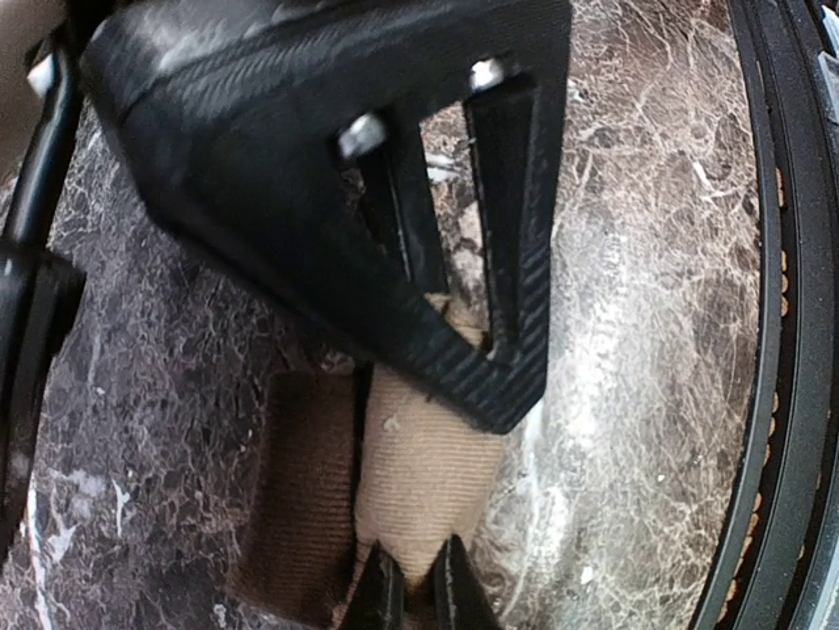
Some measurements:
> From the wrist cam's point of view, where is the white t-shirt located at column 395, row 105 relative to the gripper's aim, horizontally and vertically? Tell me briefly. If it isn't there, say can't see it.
can't see it
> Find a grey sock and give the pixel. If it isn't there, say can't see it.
can't see it
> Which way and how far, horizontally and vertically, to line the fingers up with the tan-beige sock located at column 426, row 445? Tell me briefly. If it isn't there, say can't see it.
Adjust 0 centimeters right and 3 centimeters up.
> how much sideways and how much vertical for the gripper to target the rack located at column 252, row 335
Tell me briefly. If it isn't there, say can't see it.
can't see it
